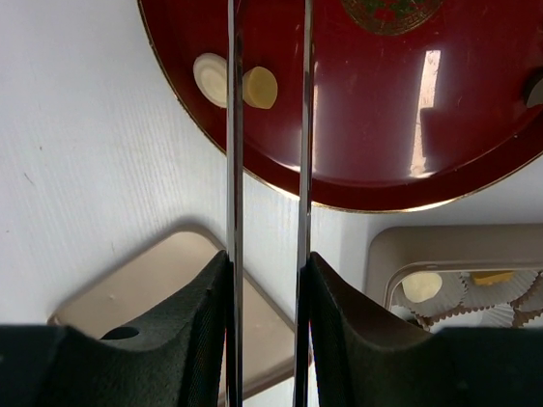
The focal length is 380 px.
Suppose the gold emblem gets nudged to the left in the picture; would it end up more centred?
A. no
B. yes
B.
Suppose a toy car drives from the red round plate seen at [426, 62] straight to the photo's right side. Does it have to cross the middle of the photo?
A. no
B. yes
A.
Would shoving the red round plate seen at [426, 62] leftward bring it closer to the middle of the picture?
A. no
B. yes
B.
